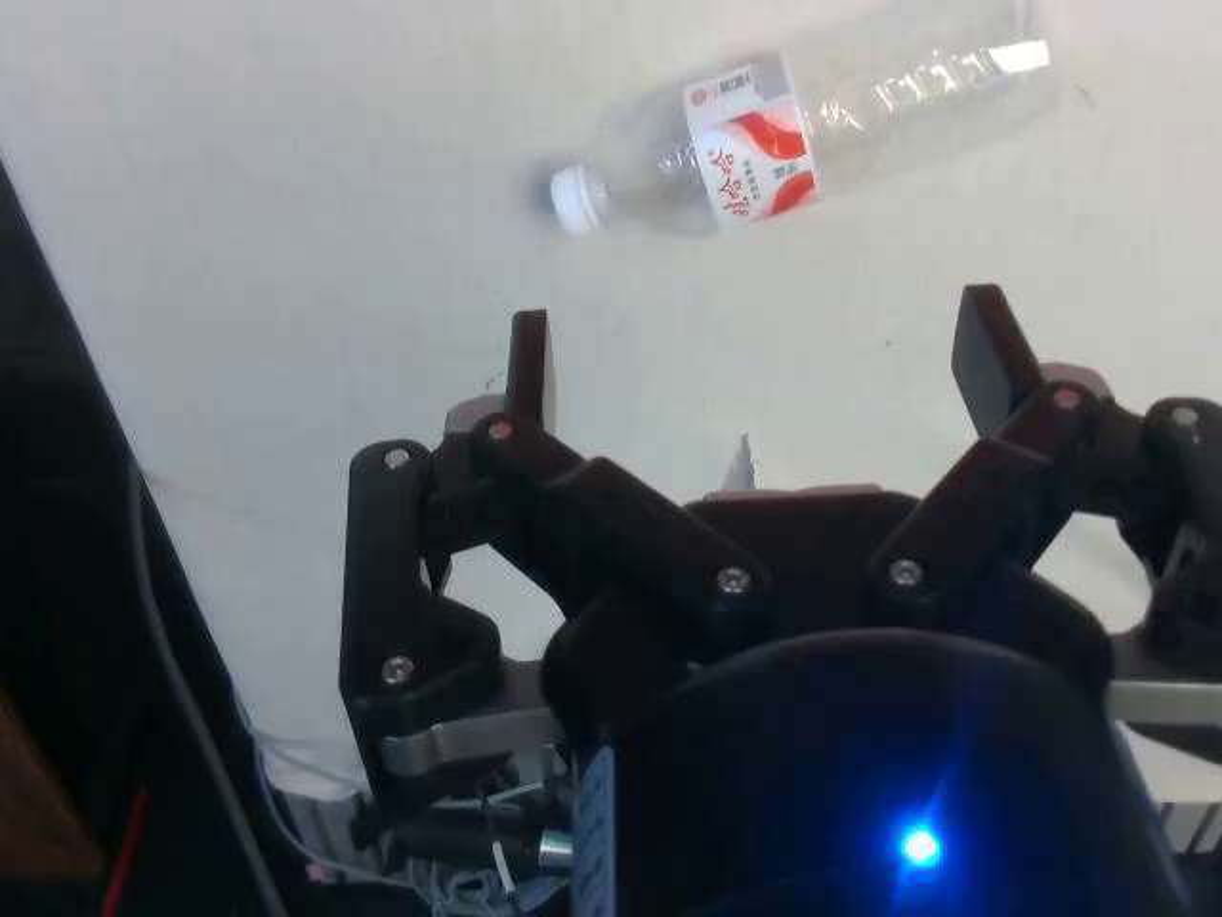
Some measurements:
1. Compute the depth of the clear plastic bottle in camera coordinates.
0.558 m
